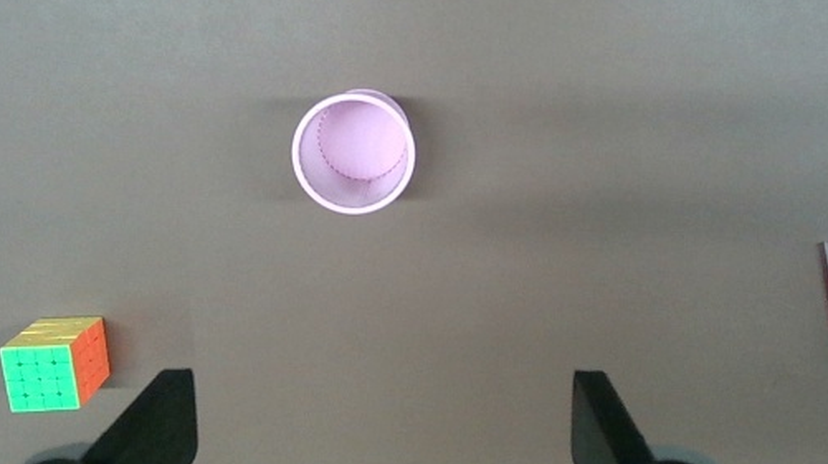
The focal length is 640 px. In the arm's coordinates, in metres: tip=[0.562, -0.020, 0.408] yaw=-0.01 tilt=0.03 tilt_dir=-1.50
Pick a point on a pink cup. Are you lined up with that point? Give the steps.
Pink cup: at (351, 146)
Going straight down, the gripper lands at: (412, 183)
Error right in the image ≈ -0.052 m
Error up in the image ≈ 0.036 m
Image right, in the arm's axes = (cos(yaw), sin(yaw)) = (cos(-0.01), sin(-0.01)) = (1.000, -0.010)
Image up, in the arm's axes = (-sin(yaw), cos(yaw)) = (0.010, 1.000)
Move = error right × image right + error up × image up = -0.052 × (1.000, -0.010) + 0.036 × (0.010, 1.000) = (-0.052, 0.037) m
Target = tip + move = (0.562, -0.020) + (-0.052, 0.037) = (0.510, 0.017) m
Length of the move = √((-0.052)² + 0.037²) = 0.064 m
Lined up (within 0.02 m)? 0.064 ≥ 0.02, so no
